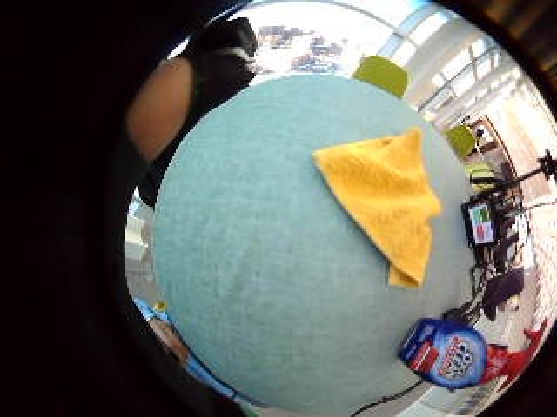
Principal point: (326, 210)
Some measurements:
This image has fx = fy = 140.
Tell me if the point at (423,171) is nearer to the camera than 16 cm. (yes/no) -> no
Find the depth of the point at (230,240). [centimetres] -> 12.0 cm
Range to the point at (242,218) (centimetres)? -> 13.1 cm
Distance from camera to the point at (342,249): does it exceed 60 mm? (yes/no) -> yes
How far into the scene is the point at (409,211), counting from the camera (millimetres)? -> 162 mm
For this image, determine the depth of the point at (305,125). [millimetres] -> 191 mm
